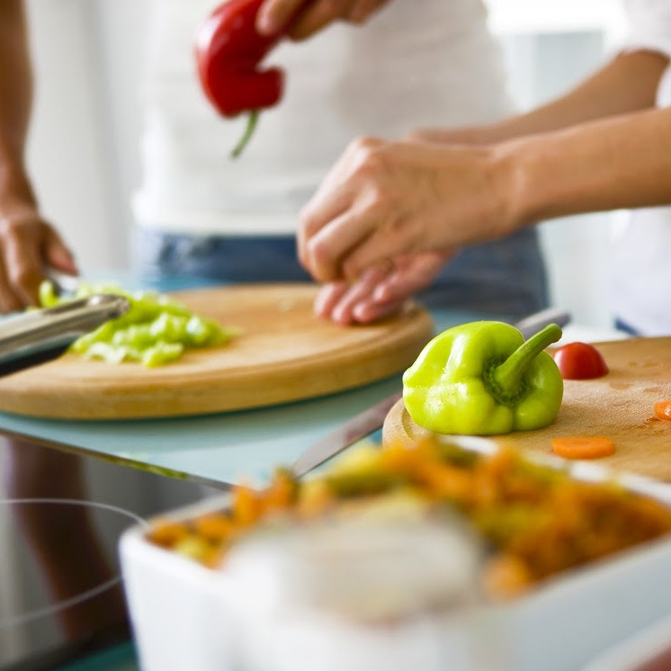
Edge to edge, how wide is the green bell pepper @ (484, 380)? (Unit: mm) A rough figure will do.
roughly 86 millimeters
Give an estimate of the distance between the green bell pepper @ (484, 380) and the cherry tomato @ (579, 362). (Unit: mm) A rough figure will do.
roughly 104 millimeters
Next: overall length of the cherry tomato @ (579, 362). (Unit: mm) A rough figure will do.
roughly 34 millimeters
